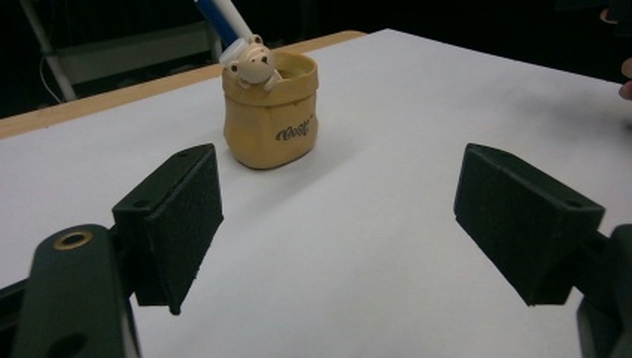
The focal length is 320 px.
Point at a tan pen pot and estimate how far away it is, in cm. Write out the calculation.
Position in the image: (270, 124)
Edges: (225, 111), (315, 109)
Span in the image = sqrt((315 - 225)**2 + (111 - 109)**2) = 90 px
Physical span ~ 7.6 cm
Distance from the camera = focal length * physical span / span in the image = 320 * 7.6 / 90 = 27.0 cm
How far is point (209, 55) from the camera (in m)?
1.86
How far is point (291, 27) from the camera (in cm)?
264.0
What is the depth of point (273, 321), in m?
0.18
